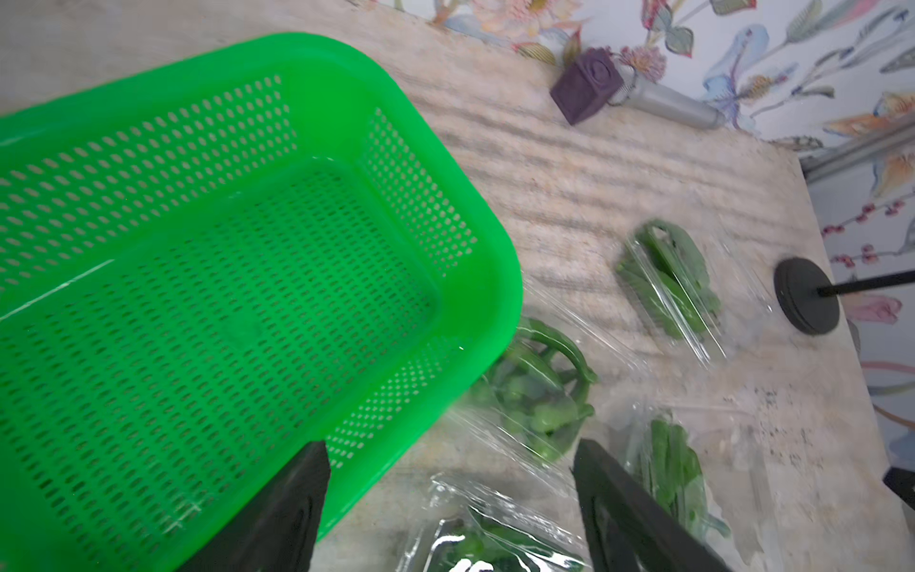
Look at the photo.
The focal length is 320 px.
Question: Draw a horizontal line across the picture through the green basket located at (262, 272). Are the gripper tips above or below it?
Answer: below

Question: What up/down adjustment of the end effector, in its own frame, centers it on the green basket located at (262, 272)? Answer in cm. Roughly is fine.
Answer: 3 down

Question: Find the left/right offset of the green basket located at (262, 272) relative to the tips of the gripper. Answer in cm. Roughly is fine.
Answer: 16 to the left

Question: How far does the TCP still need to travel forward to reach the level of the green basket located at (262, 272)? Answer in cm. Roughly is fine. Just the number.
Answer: 18

